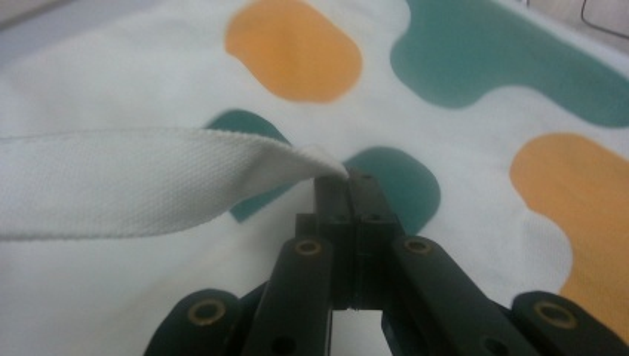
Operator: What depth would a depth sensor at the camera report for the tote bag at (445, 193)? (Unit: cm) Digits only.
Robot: 16.1
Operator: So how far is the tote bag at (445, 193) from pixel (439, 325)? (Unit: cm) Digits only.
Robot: 12.2
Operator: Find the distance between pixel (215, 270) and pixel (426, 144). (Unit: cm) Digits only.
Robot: 12.5
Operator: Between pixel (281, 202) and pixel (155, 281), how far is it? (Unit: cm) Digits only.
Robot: 6.4
